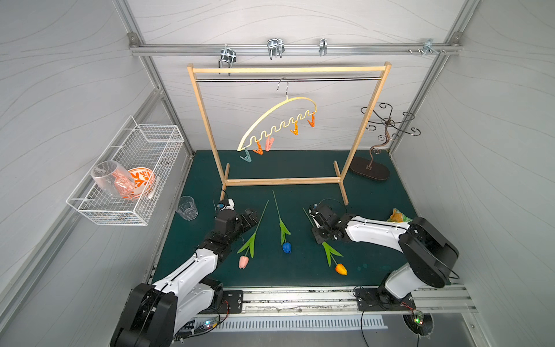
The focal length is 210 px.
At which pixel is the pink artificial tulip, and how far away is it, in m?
(243, 260), 0.817 m
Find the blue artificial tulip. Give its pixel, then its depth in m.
(287, 247), 0.853 m
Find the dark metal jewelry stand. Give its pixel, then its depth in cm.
(362, 166), 114.5 cm
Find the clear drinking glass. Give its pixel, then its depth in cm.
(186, 208), 98.2 cm
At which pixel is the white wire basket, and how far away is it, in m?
(159, 147), 0.810 m
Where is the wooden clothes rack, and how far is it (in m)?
(226, 181), 1.063 m
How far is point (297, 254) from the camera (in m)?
0.86
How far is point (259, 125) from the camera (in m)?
0.68
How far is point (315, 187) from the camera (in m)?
1.08
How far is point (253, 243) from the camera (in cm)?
88.1
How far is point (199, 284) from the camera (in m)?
0.64
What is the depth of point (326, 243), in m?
0.88
